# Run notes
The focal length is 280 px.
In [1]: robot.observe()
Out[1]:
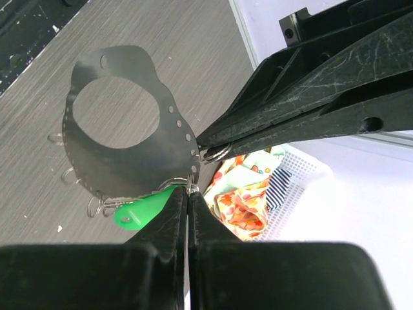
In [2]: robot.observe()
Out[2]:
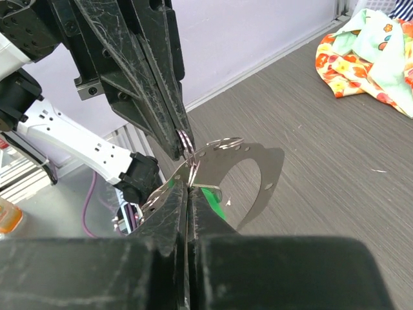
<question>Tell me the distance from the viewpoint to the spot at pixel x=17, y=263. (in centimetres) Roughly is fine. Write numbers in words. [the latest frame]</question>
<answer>three centimetres</answer>
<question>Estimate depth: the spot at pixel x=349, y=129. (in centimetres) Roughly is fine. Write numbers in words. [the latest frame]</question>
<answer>sixty-one centimetres</answer>
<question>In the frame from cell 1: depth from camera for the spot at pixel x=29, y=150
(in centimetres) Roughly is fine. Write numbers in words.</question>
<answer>thirty-eight centimetres</answer>
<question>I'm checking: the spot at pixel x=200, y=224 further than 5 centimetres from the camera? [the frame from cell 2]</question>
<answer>yes</answer>
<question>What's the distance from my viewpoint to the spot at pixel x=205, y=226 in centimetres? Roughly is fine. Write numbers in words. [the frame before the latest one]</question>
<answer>nine centimetres</answer>
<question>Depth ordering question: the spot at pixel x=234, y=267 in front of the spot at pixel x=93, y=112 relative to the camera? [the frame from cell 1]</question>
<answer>yes</answer>
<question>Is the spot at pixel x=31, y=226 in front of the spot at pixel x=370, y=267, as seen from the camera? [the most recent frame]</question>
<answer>no</answer>
